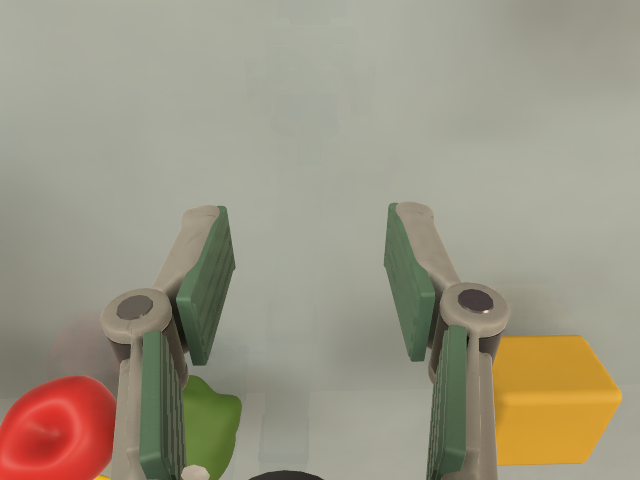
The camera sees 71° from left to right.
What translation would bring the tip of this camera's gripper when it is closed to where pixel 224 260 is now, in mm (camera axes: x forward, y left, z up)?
(2, 26, -1)

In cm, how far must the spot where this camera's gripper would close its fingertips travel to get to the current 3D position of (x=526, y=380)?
18.2

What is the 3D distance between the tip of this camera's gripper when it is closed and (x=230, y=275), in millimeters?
27

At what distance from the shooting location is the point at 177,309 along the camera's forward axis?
11.3 cm

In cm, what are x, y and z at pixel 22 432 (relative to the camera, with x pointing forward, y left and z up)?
(25.8, 17.2, -11.1)

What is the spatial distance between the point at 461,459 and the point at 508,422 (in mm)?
209

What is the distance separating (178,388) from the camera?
10.2cm

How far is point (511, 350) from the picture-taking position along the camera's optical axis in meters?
0.270

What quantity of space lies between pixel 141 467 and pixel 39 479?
240mm

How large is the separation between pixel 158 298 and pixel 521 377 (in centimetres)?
22.3

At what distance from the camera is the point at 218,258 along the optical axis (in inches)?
5.10

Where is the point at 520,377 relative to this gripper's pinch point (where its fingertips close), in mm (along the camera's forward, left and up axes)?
(117, -117, -72)

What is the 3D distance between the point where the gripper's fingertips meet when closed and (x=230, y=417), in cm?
19.4

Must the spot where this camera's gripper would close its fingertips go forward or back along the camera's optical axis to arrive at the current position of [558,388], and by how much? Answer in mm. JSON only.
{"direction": "forward", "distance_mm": 110}

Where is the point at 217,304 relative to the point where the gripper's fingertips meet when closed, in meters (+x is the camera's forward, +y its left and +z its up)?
(-0.007, 0.026, -0.013)

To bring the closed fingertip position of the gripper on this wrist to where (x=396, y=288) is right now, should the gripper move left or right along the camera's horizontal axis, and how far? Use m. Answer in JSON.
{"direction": "right", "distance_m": 0.026}

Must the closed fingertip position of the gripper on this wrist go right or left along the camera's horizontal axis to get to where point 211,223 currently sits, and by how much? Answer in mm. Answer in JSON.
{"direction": "left", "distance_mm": 28}

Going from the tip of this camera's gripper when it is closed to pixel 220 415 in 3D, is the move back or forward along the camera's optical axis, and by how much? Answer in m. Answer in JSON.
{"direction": "forward", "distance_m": 0.148}

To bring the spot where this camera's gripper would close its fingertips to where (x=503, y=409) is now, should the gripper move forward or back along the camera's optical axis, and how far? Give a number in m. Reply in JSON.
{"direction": "forward", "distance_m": 0.111}

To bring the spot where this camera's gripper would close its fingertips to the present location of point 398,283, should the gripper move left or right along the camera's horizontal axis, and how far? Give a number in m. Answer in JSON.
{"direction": "right", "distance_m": 0.026}
